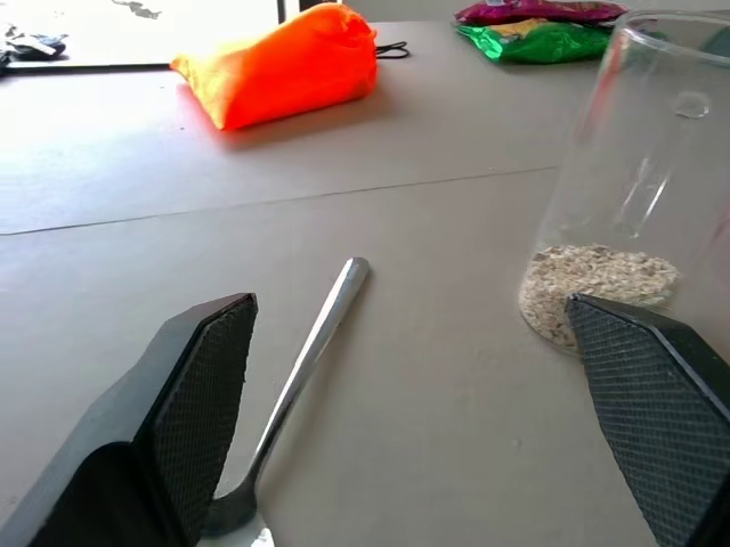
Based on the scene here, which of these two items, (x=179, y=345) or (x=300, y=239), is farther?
(x=300, y=239)

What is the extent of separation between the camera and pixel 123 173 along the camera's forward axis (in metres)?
0.29

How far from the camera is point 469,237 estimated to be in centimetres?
26.1

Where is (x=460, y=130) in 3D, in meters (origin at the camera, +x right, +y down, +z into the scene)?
(0.076, -0.117, 0.364)

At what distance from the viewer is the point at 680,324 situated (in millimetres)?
74

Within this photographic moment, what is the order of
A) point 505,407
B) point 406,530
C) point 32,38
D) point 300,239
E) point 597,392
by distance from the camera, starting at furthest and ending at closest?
point 32,38
point 300,239
point 505,407
point 406,530
point 597,392

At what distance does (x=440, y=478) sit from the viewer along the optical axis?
0.15 meters

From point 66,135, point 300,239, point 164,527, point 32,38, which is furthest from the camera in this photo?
point 32,38

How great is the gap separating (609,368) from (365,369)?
0.12 metres

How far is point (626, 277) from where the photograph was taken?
0.19 meters

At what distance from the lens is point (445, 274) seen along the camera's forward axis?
0.776 ft

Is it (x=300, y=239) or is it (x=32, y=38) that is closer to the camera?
(x=300, y=239)

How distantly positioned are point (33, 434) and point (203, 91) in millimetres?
270

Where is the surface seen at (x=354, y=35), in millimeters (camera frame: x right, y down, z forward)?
(-11, -201, 375)

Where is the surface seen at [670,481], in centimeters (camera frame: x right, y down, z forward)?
(4.6, 3.2, 6.8)

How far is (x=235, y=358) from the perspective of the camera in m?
0.09

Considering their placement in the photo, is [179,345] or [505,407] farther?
[505,407]

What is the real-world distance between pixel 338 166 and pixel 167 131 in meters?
0.14

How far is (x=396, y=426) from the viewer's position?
0.556ft

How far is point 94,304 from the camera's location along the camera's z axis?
206mm

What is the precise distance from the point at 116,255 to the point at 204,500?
0.649 ft

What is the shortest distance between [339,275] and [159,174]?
0.15 meters

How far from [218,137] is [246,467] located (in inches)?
10.35
